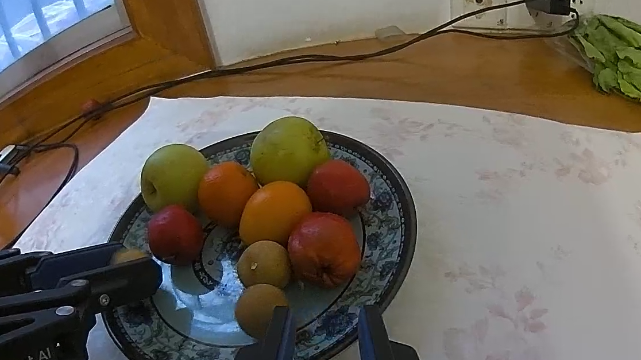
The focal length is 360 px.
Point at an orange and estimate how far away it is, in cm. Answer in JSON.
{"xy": [224, 190], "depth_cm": 17.8}
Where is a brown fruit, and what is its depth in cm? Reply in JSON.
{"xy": [256, 305], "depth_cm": 13.9}
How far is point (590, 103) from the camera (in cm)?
27.0
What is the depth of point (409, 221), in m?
0.162
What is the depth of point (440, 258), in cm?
17.0
